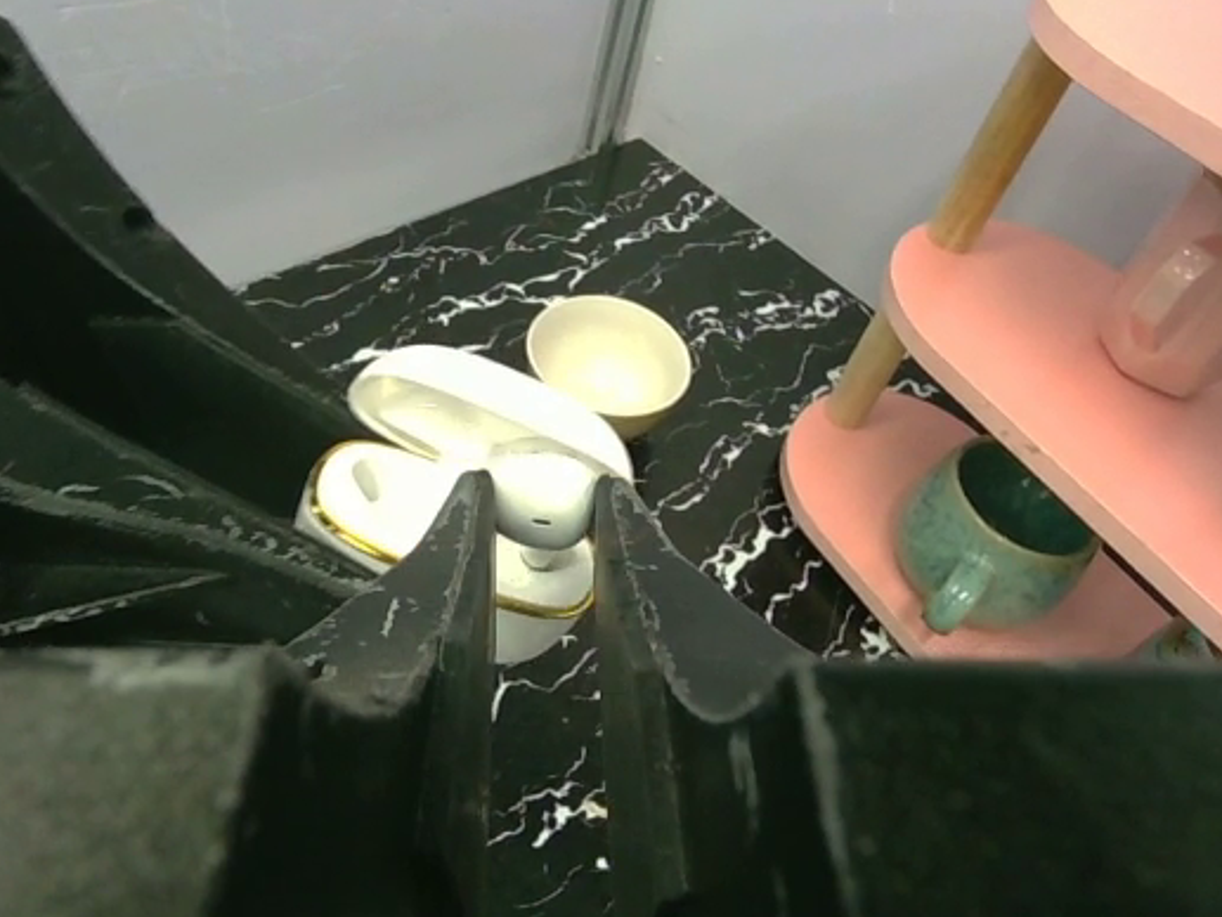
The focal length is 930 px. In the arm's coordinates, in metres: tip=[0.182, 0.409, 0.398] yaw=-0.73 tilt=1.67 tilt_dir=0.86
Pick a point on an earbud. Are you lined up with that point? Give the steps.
Earbud: pixel (544, 488)
Going straight down, the gripper lands at: (546, 494)
Error right in the picture ≈ -0.001 m
Error up in the picture ≈ -0.005 m
Picture right, in the arm's axes = (cos(yaw), sin(yaw)) = (cos(-0.73), sin(-0.73)) = (0.745, -0.667)
Picture up, in the arm's axes = (-sin(yaw), cos(yaw)) = (0.667, 0.745)
Move = error right * picture right + error up * picture up = -0.001 * (0.745, -0.667) + (-0.005) * (0.667, 0.745) = (-0.004, -0.003) m
Target = tip + move = (0.182, 0.409) + (-0.004, -0.003) = (0.178, 0.406) m
Length of the move = sqrt((-0.004)^2 + (-0.003)^2) = 0.005 m
Lined up (within 0.02 m)? 0.005 < 0.02, so yes
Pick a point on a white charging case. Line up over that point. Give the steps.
White charging case: pixel (445, 405)
Going straight down, the gripper lands at: (546, 494)
Error right in the picture ≈ -0.018 m
Error up in the picture ≈ 0.017 m
Picture right, in the arm's axes = (cos(yaw), sin(yaw)) = (cos(-0.73), sin(-0.73)) = (0.745, -0.667)
Picture up, in the arm's axes = (-sin(yaw), cos(yaw)) = (0.667, 0.745)
Move = error right * picture right + error up * picture up = -0.018 * (0.745, -0.667) + 0.017 * (0.667, 0.745) = (-0.002, 0.025) m
Target = tip + move = (0.182, 0.409) + (-0.002, 0.025) = (0.180, 0.434) m
Length of the move = sqrt((-0.002)^2 + 0.025^2) = 0.025 m
Lined up to begin with (within 0.02 m)? 0.025 >= 0.02, so no
